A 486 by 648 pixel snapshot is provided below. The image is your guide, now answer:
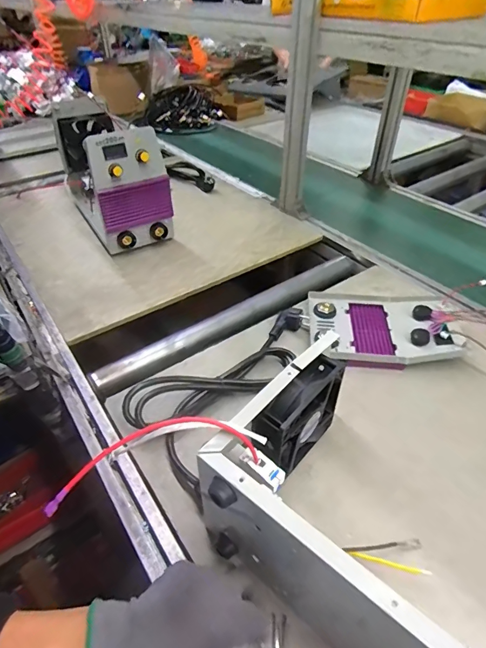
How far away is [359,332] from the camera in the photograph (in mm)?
665

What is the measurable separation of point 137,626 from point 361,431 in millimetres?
347

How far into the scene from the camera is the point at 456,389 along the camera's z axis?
1.901 feet

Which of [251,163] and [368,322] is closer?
[368,322]

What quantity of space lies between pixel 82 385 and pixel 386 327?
50.2cm

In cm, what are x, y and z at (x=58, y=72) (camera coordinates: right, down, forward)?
(-80.2, -109.0, 168.0)

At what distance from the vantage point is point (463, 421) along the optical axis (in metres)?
0.549

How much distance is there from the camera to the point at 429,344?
62.3 cm

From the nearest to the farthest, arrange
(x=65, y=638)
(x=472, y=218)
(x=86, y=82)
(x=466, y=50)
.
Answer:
(x=65, y=638) < (x=466, y=50) < (x=472, y=218) < (x=86, y=82)

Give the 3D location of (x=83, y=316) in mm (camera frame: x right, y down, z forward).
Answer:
(-291, -15, 719)

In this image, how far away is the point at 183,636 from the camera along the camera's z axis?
316mm

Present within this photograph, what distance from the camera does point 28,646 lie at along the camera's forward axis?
1.003 feet

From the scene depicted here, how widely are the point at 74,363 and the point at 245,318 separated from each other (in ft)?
1.023

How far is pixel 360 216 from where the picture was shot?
3.665 feet

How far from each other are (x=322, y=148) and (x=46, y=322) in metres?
1.185

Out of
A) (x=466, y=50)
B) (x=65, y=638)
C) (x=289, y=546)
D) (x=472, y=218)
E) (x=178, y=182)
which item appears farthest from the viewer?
(x=178, y=182)

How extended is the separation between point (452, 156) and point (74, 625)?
5.720 ft

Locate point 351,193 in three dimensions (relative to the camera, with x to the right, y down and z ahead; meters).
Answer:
(0.315, -0.379, 1.152)

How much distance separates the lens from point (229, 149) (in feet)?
4.745

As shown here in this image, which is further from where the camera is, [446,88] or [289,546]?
[446,88]

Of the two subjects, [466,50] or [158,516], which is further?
[466,50]

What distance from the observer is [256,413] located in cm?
37.9

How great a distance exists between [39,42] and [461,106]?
1.856 metres
